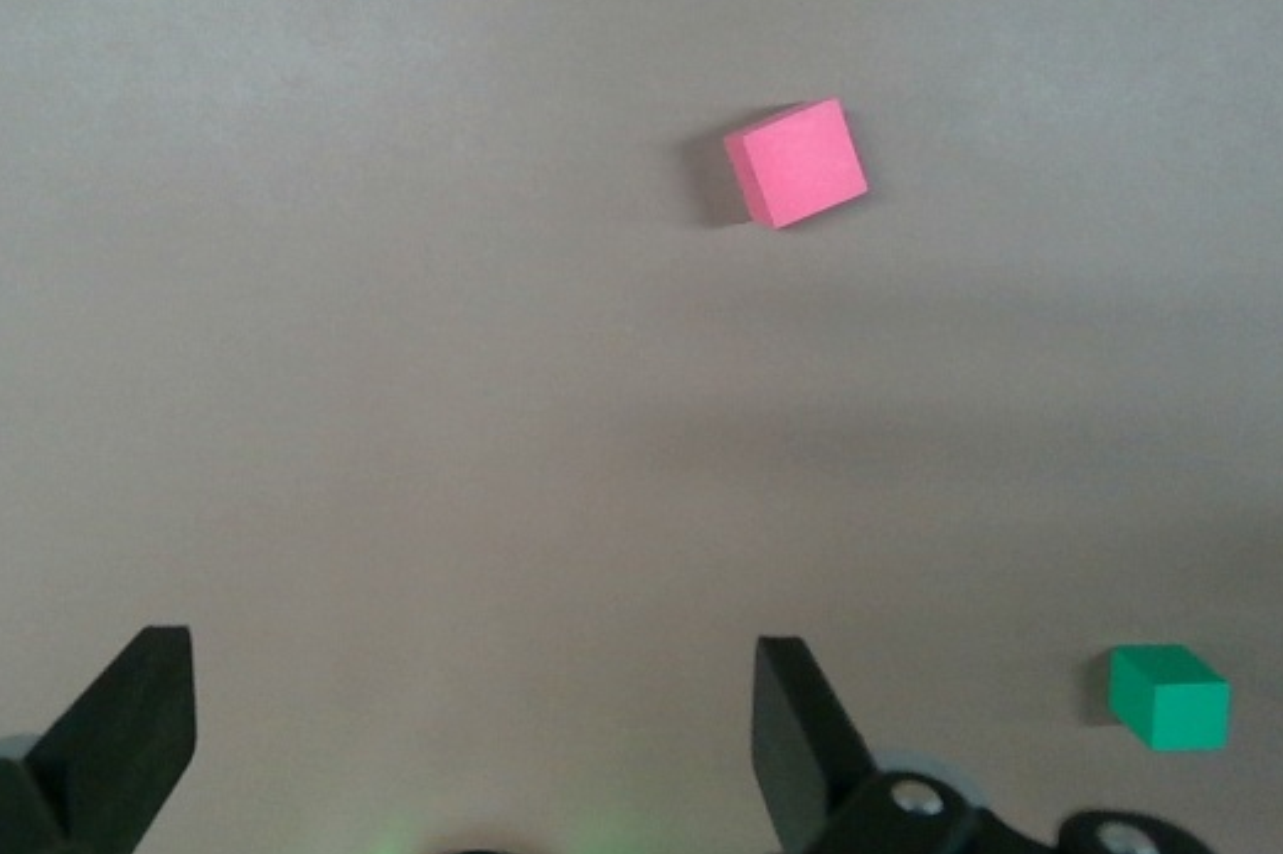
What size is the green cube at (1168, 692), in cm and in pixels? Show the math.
Actual span ≈ 7.1 cm
Edges: (1168, 646), (1168, 751)
Span in the image = 751 − 646 = 105 px
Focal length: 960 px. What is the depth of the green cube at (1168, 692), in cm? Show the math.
Depth = focal length × actual span / span in the image = 960 × 7.1 / 105 = 64.9 cm
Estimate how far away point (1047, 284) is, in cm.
63.1
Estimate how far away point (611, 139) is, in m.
0.615
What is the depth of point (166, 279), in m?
0.633
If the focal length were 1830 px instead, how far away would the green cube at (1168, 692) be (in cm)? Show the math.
Depth = focal length × actual span / span in the image = 1830 × 7.1 / 105 = 123.7 cm
